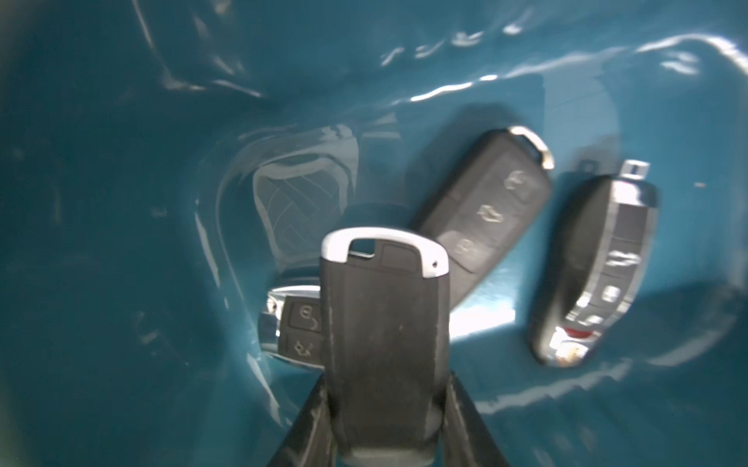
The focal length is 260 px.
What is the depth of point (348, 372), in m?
0.071
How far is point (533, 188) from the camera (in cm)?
8.1
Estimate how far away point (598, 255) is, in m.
0.096
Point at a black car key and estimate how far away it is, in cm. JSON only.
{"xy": [492, 201], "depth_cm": 8.3}
